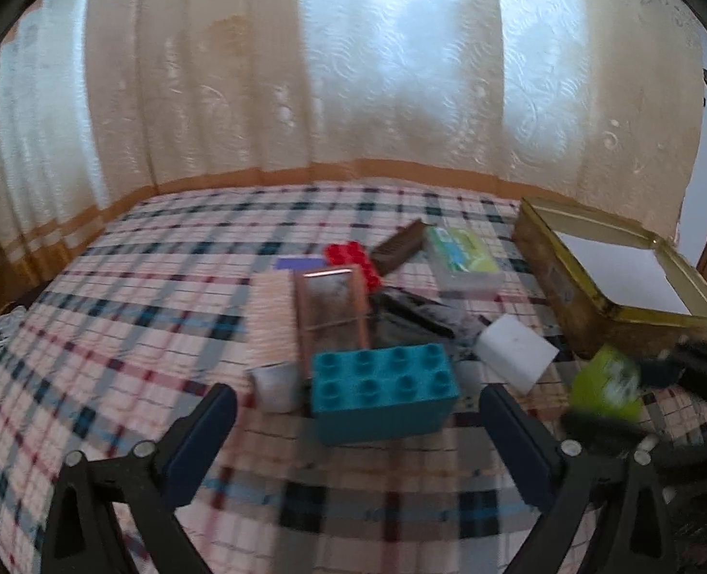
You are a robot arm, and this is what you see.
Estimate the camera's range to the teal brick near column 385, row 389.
4.6 inches
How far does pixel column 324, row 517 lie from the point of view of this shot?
4.0 inches
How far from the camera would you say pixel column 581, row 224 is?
11.5 inches
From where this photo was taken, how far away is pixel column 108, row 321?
7.9 inches
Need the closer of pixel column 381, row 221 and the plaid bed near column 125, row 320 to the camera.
The plaid bed near column 125, row 320
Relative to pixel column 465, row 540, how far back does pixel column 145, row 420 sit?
1.8 inches
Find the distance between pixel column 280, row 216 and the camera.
13.5 inches
